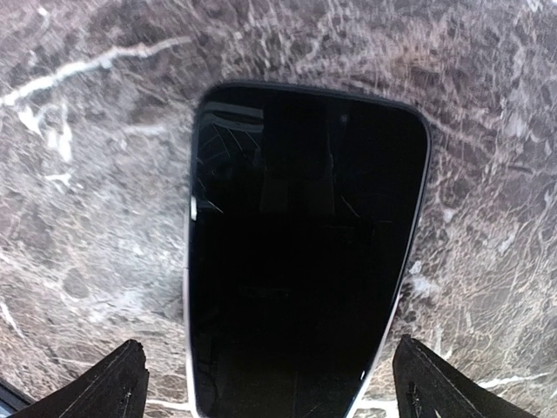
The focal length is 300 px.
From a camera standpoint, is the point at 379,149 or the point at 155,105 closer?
the point at 379,149

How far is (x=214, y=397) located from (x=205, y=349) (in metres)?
0.030

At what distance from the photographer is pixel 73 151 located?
0.107 m

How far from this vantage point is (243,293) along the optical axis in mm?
96

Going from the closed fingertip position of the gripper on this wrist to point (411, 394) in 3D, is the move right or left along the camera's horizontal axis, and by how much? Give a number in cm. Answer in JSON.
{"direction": "right", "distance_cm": 4.8}

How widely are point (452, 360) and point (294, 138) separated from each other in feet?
0.426

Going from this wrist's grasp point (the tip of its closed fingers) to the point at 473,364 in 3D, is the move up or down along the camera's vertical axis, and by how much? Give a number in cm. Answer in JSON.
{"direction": "down", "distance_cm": 2.8}

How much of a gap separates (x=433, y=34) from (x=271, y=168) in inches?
3.31

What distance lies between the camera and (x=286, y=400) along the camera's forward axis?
10.9 centimetres

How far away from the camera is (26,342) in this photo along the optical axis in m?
0.132

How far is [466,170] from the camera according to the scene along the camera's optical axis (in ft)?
0.325

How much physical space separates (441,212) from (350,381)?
0.077m

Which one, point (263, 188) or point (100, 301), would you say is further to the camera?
point (100, 301)

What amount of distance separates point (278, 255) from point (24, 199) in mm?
127

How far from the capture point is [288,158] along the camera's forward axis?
0.275ft

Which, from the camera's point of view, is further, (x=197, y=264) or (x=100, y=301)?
(x=100, y=301)

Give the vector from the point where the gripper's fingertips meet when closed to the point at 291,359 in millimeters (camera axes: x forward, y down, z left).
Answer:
(8, 4, -7)

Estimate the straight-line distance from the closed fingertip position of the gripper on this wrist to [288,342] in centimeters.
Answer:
1.0

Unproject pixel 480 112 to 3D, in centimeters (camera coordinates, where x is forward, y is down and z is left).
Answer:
(9.4, -3.9, -8.4)

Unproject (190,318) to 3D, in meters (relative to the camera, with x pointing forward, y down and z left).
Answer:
(0.101, 0.039, 0.029)

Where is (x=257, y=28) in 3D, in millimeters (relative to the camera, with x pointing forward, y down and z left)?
(94, -65, 5)

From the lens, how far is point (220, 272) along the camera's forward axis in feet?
0.309

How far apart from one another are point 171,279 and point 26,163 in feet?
0.304

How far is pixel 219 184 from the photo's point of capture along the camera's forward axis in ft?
0.285

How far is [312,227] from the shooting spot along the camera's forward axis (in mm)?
88
